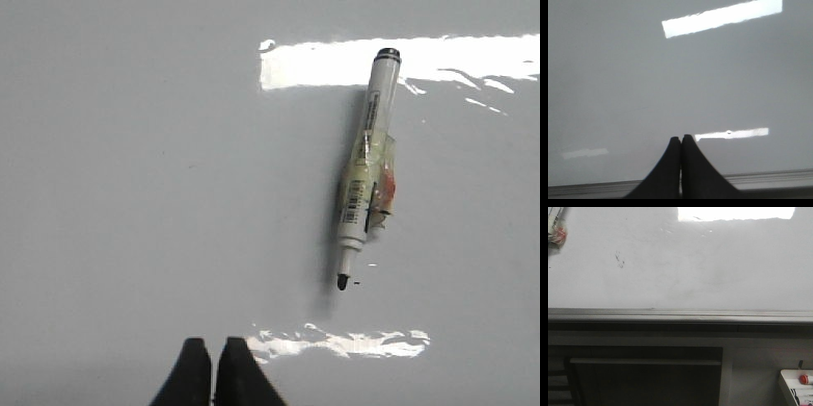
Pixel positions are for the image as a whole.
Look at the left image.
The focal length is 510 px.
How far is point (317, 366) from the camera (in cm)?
26.5
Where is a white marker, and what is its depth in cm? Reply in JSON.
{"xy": [361, 182], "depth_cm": 26.4}
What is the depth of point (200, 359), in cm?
10.0
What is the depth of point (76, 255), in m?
0.277
